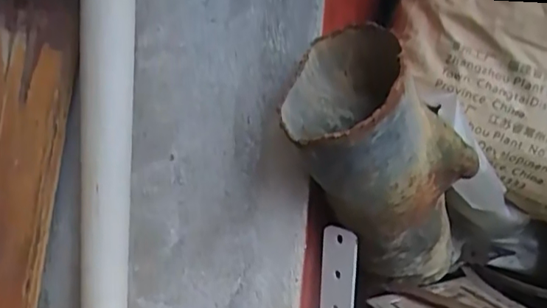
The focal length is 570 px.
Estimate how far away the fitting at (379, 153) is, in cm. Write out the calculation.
Edge pixels: (315, 40), (446, 273)
Physical span ≈ 25.1 cm
Span in pixels = √((446 − 315)² + (273 − 40)²) = 267 px
Depth = focal length × physical span / span in pixels = 570 × 25.1 / 267 = 53.6 cm
